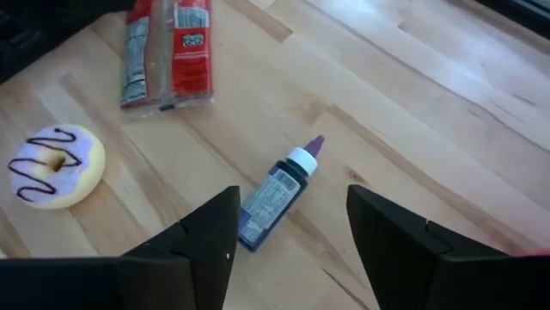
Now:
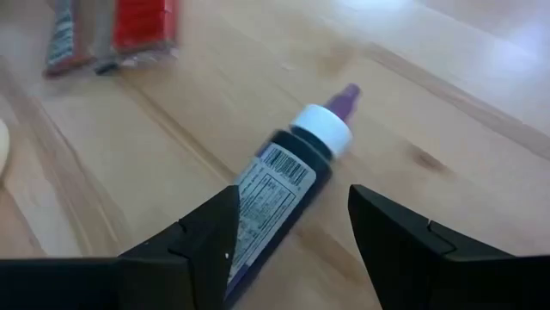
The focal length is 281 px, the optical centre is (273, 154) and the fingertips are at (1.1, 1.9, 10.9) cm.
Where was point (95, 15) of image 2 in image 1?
[159, 71]
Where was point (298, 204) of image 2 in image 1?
[291, 200]
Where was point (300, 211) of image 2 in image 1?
[291, 203]
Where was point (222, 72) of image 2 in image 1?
[243, 116]
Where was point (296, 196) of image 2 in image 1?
[290, 196]
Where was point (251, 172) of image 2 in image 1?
[269, 183]
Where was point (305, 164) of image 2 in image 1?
[294, 180]
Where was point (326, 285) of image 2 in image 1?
[300, 240]
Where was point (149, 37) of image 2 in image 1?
[197, 90]
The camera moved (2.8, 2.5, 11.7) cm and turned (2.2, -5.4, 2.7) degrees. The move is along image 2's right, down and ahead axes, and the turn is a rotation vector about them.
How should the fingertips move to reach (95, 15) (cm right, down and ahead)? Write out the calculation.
In image 1: (159, 71)
Lens distortion: small
With the camera's turn undone = (159, 71) rotated by (-2.2, 5.4, -2.7) degrees = (186, 90)
Parallax in x = 186 - 95 = 91 px
Pixels from centre = 186 - 273 = -87 px
Depth = (focal length * move right - pixels from centre * move ahead) / parallax = (281 * 2.8 - (-87) * 11.7) / 91 = (786.8 - (-1017.9)) / 91 = 1804.7 / 91 = 19.8 cm
Right of the camera ~ -12.7 cm
Down from the camera ~ -9.9 cm
Offset = (right, down, depth) - fingertips = (-12.7, -9.9, 19.8) - (1.1, 1.9, 10.9) = (-13.8, -11.8, 8.9) cm
Between the fingers? no
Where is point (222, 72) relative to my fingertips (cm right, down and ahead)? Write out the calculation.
In image 1: (243, 116)
Lens distortion: small
With the camera's turn undone = (243, 116) rotated by (-2.2, 5.4, -2.7) degrees = (268, 128)
Parallax in y = 128 - 72 = 56 px
Pixels from centre = 128 - 154 = -26 px
Depth = (focal length * move down - pixels from centre * move ahead) / parallax = (281 * 2.5 - (-26) * 11.7) / 56 = (702.5 - (-304.2)) / 56 = 1006.7 / 56 = 18.0 cm
Right of the camera = (x - centre x) * depth / focal length = (222 - 273) * 18.0 / 281 = -3.3 cm
Down from the camera = (y - centre y) * depth / focal length = (72 - 154) * 18.0 / 281 = -5.3 cm
Offset = (right, down, depth) - fingertips = (-3.3, -5.3, 18.0) - (1.1, 1.9, 10.9) = (-4.4, -7.2, 7.1) cm
Between the fingers? no
